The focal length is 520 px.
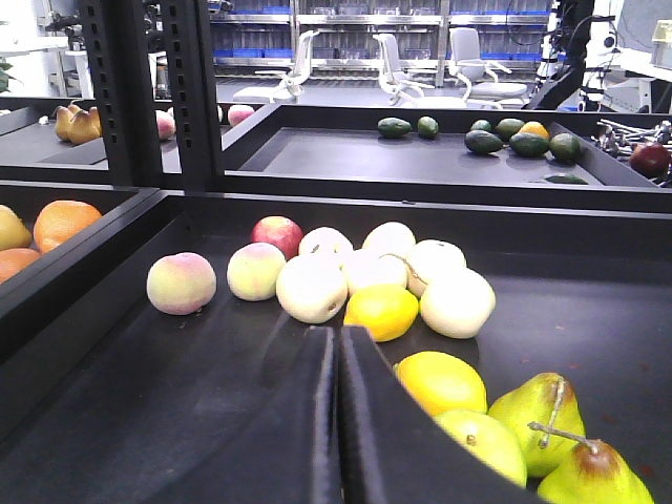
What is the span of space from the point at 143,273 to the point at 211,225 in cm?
17.6

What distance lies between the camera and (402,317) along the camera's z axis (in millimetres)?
578

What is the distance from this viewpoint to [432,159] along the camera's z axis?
1.291 metres

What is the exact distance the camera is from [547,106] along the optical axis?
2.356 meters

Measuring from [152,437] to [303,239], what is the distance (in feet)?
1.077

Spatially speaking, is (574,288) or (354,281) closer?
(354,281)

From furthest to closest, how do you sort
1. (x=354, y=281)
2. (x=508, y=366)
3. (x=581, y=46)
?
1. (x=581, y=46)
2. (x=354, y=281)
3. (x=508, y=366)

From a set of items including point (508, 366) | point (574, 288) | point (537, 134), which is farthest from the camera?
point (537, 134)

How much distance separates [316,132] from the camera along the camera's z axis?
5.042 ft

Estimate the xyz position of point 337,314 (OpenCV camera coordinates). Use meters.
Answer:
(0.006, 0.098, 0.642)

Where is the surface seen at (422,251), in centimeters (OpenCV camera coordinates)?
(11.6, 2.0, 66.8)

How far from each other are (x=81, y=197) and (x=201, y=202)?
215mm

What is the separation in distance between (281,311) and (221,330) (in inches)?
3.20

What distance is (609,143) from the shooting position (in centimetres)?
132.7

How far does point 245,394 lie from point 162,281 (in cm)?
18.6

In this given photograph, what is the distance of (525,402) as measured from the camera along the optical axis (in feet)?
1.350

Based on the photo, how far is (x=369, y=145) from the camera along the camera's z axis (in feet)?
4.637

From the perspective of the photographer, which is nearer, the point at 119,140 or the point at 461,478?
the point at 461,478

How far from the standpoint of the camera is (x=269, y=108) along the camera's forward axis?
1504 millimetres

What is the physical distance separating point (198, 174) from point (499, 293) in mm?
513

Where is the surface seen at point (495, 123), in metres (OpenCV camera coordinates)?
(0.468, -0.324, 1.499)

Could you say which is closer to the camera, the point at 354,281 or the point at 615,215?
the point at 354,281

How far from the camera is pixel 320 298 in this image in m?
0.600
